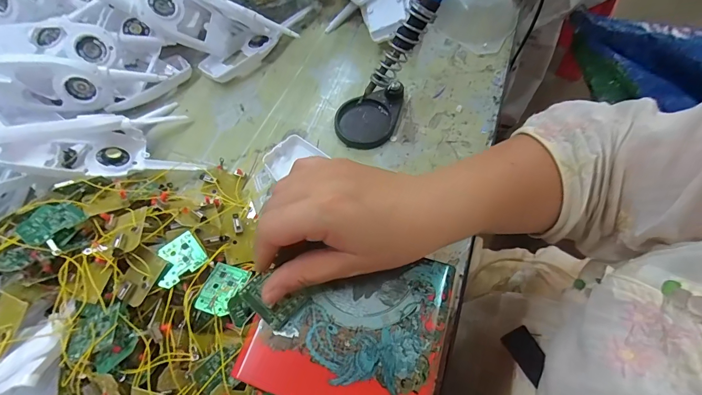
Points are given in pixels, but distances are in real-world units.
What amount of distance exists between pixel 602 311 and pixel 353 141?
267mm

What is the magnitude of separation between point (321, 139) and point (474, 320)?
10.06 inches

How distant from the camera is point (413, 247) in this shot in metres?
0.212

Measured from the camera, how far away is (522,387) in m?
0.313

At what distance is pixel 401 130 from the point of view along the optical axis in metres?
0.406

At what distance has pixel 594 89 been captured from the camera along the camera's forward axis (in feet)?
2.488

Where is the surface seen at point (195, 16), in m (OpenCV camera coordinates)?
(-0.191, -0.223, 0.440)

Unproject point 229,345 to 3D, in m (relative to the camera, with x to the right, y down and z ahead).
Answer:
(-0.096, 0.117, 0.283)

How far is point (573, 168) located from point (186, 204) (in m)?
0.326

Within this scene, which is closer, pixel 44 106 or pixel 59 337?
pixel 59 337

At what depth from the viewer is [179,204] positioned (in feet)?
1.080

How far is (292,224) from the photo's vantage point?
19.2cm

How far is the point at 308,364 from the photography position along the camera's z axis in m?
0.216

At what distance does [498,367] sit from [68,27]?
1.902 feet

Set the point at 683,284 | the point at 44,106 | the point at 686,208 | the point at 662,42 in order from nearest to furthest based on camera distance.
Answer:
the point at 683,284
the point at 686,208
the point at 44,106
the point at 662,42

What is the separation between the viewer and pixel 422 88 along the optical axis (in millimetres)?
433

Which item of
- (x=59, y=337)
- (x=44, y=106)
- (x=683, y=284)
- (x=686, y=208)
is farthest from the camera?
(x=44, y=106)

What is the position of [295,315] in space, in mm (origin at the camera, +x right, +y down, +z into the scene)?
(-36, 76, 230)

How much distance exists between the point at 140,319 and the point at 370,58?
1.277ft

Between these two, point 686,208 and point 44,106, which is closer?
point 686,208

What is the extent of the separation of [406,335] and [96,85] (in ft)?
1.378

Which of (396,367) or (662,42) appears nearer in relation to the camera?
(396,367)

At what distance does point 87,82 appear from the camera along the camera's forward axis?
0.395 m
